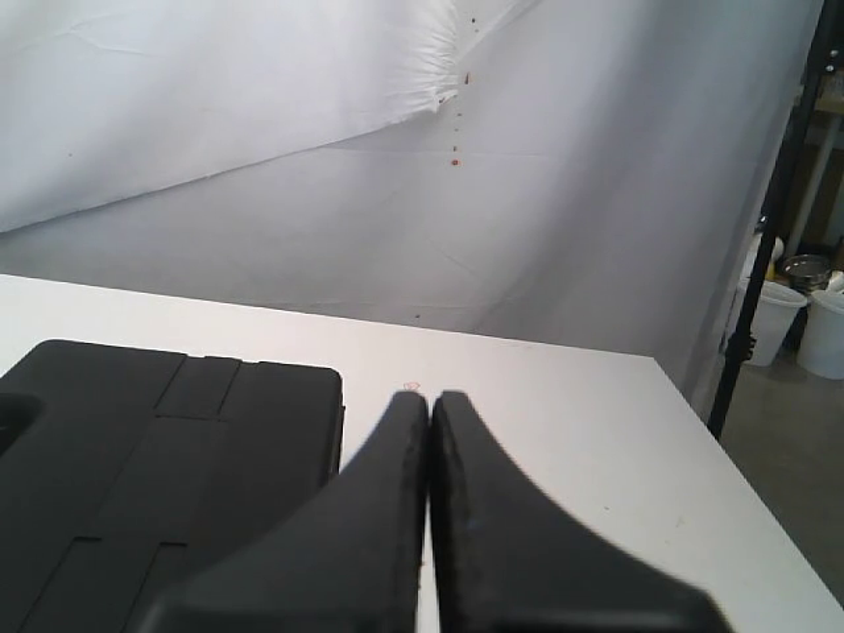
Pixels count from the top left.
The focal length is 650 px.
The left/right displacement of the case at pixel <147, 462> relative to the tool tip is 15.2 centimetres left.
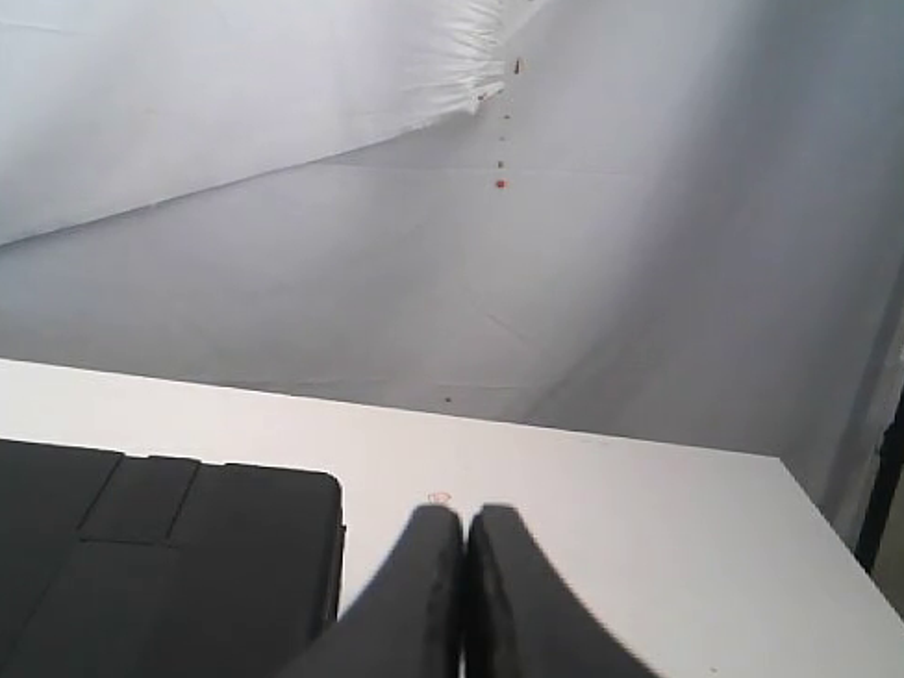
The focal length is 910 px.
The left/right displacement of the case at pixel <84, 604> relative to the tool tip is 14.6 centimetres left.
